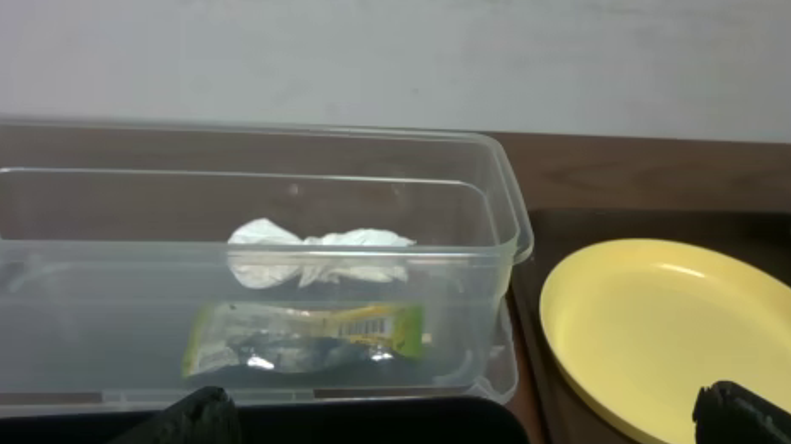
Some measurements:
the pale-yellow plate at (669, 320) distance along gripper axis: 22.4 cm
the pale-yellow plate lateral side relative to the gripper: Right
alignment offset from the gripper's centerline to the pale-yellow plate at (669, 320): 13.4 cm right; 14.6 cm down
